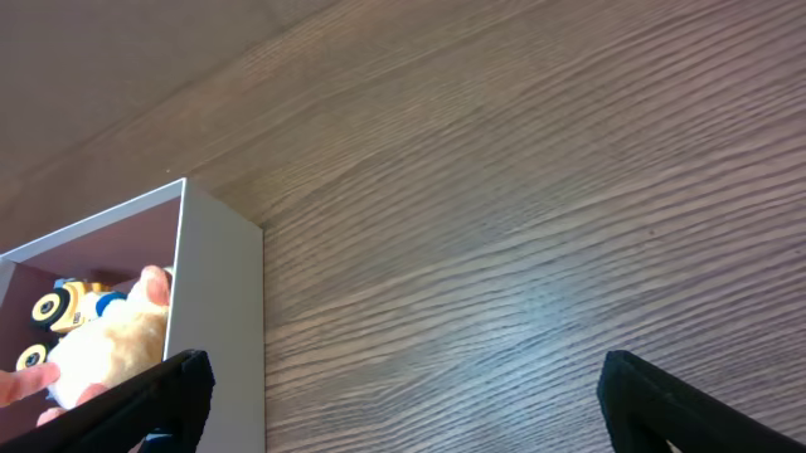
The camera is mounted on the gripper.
Q1. How far forward of the tool tip is the yellow wheel at pixel (52, 306), along the tool axis in centimeters?
A1. roughly 19.9 cm

Q2. The yellow wheel at pixel (52, 306) sideways from the fingers: how far in centimeters?
A2. 28.5 cm left

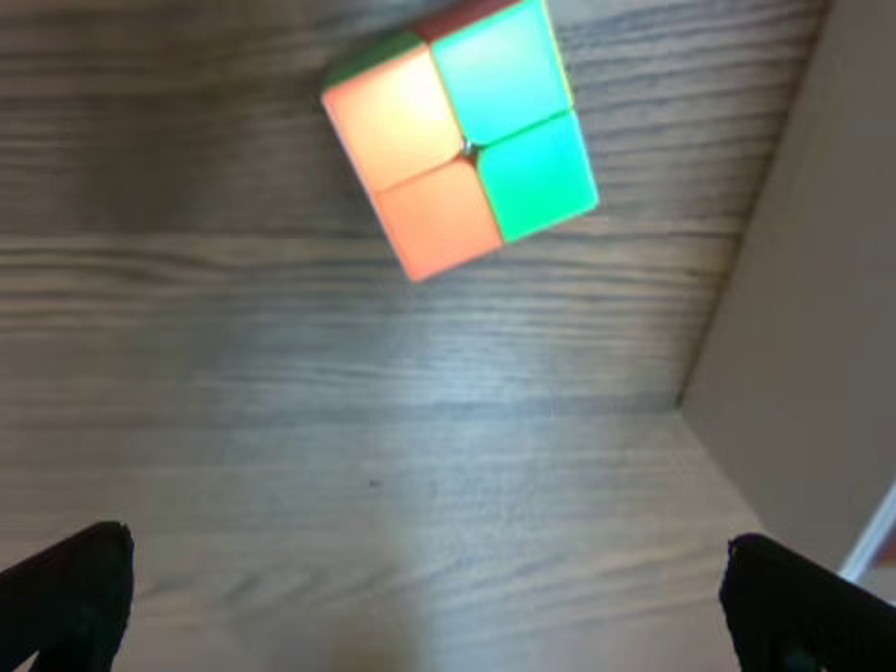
Q3. How far forward of the tool tip is the colour-block cube at pixel (448, 103), along the tool axis in centimeters?
A3. roughly 7.2 cm

Q4. The colour-block cube at pixel (448, 103) sideways from the fingers: how far in centimeters?
A4. 0.5 cm right

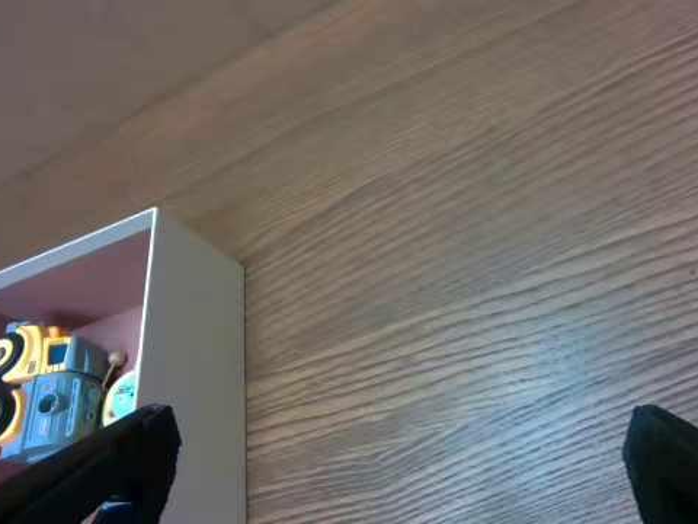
Q5. How far forward of the tool tip is the yellow wheel at pixel (2, 354), along the tool axis in centimeters?
A5. roughly 20.2 cm

Q6. The yellow wheel at pixel (2, 354) sideways from the fingers: how far in centimeters?
A6. 28.2 cm left

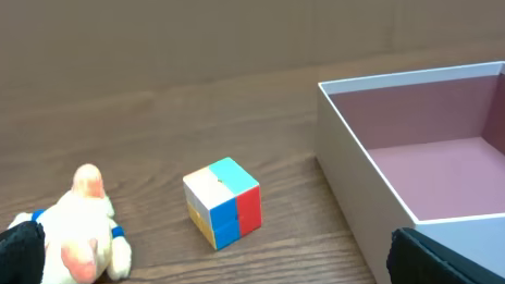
Q7. How far forward of the tool tip is the colour-block cube at pixel (221, 188), along the tool axis in centimeters?
A7. roughly 16.3 cm

Q8. The colour-block cube at pixel (221, 188) sideways from the fingers: how far in centimeters?
A8. 0.3 cm right

